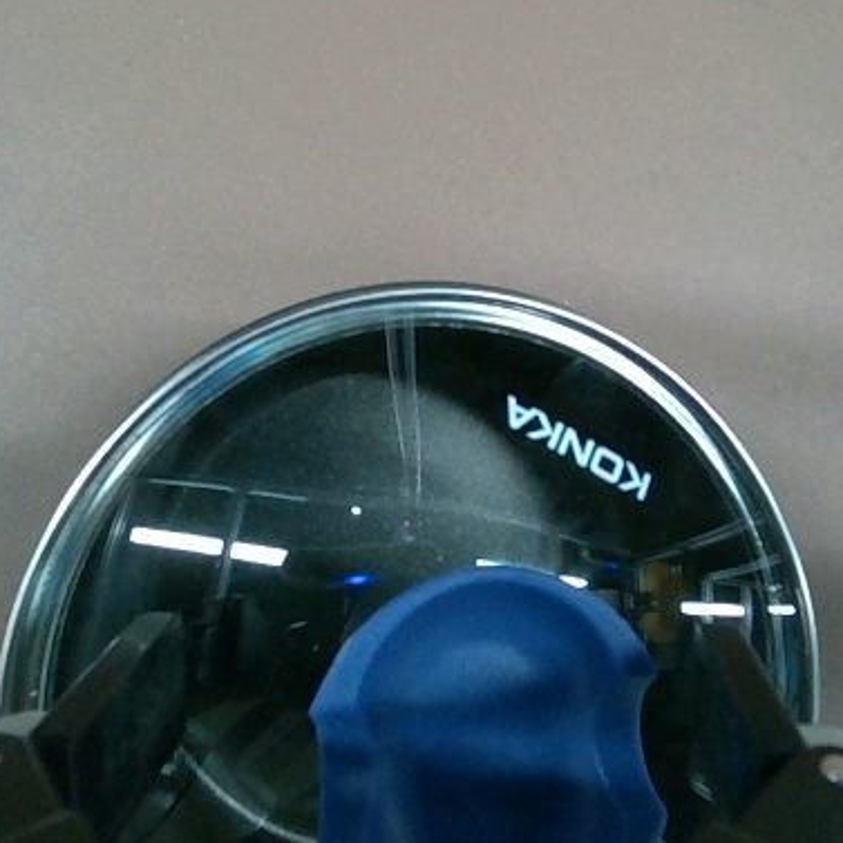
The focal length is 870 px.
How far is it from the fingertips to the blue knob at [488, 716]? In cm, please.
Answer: 1.9 centimeters.
